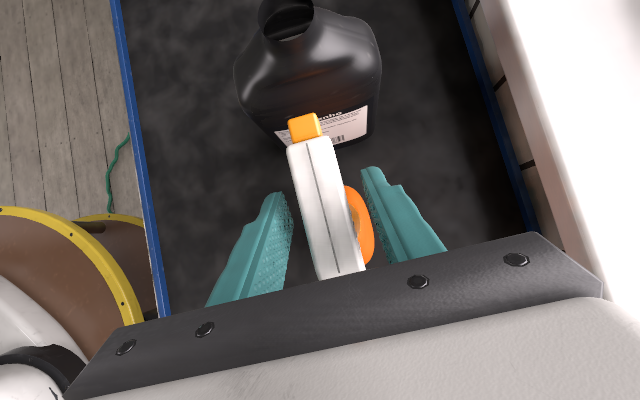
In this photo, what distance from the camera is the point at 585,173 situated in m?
0.22

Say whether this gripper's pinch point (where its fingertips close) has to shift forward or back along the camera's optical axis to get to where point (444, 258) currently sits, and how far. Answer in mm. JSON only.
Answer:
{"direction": "back", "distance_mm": 115}

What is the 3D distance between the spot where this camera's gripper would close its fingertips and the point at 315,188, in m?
0.04

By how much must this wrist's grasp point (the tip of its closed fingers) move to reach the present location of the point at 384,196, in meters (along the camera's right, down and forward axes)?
(0.025, 0.000, -0.051)

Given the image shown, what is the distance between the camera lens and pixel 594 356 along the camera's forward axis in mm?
42

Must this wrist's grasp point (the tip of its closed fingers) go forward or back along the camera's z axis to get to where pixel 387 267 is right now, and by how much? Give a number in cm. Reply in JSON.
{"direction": "back", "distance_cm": 11.2}

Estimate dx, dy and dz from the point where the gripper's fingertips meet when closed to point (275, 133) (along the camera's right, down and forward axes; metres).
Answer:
(-0.045, -0.061, 0.098)

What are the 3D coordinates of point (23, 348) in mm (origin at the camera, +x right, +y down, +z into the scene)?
(-412, 206, 422)

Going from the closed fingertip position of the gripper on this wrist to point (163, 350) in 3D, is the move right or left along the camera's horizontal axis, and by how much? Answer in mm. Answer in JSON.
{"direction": "left", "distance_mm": 39}

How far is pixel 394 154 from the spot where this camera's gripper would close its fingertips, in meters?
0.21

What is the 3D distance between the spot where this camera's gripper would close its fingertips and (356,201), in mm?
89

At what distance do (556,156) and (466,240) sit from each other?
0.15 m

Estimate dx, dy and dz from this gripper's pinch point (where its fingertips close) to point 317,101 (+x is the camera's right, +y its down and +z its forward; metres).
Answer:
(-0.005, -0.075, 0.049)

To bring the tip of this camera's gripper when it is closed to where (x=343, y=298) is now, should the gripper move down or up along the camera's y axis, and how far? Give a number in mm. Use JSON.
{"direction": "down", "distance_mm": 23}

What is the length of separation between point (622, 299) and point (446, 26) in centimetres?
33.5

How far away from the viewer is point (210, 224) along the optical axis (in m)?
0.40

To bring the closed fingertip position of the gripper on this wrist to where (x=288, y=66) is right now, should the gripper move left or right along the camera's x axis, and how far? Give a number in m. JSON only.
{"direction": "left", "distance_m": 0.024}

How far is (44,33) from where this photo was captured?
1657 millimetres

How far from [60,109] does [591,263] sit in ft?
7.02

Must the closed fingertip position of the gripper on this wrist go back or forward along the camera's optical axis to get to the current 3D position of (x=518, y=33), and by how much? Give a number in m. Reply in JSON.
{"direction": "forward", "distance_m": 0.052}
